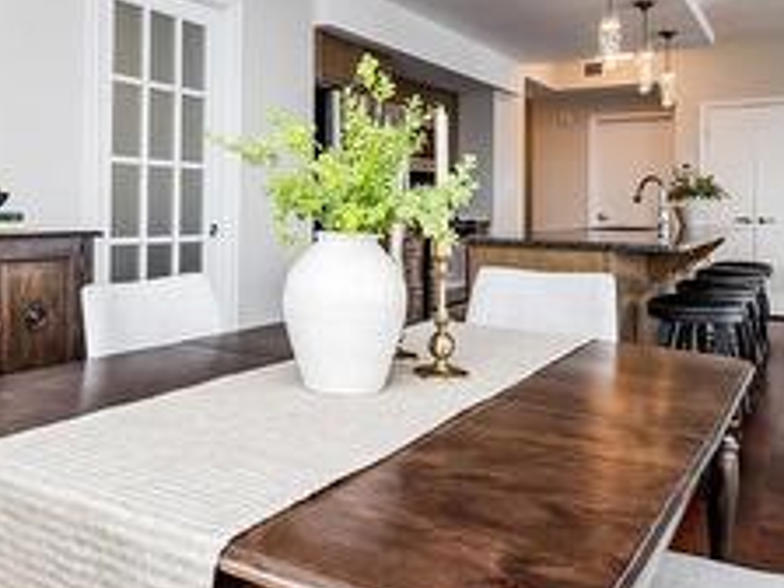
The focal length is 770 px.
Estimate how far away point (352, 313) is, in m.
1.269
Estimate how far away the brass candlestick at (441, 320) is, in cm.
142.6
